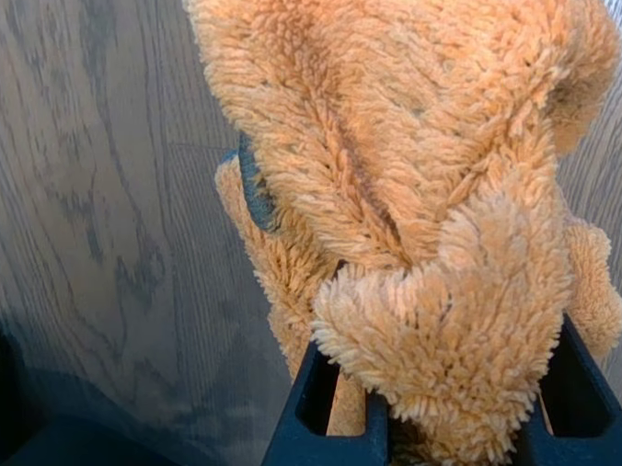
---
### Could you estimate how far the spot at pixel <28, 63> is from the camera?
about 0.407 m

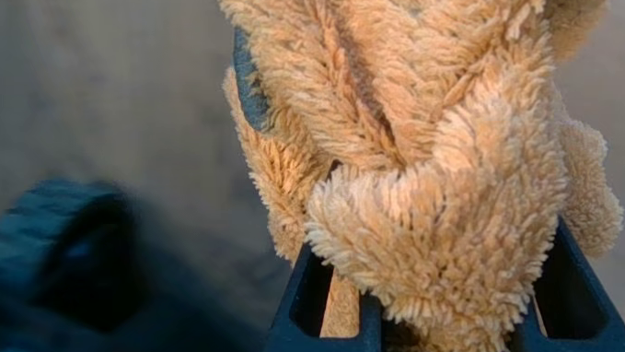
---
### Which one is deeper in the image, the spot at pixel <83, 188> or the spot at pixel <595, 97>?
the spot at pixel <83, 188>

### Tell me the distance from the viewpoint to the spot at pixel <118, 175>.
about 0.507 m

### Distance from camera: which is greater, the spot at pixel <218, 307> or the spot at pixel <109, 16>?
the spot at pixel <218, 307>

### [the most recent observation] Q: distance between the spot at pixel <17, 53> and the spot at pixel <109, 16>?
about 0.093 m

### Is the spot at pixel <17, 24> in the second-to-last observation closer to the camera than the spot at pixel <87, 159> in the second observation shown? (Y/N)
Y

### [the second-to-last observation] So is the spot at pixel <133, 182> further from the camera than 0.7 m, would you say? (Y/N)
N

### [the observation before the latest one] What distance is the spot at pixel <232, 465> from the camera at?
about 0.498 m

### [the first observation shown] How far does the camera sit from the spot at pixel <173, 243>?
about 0.433 m

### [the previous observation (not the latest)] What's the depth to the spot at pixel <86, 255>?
about 0.447 m

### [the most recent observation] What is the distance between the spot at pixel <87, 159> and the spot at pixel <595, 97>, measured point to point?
about 0.392 m

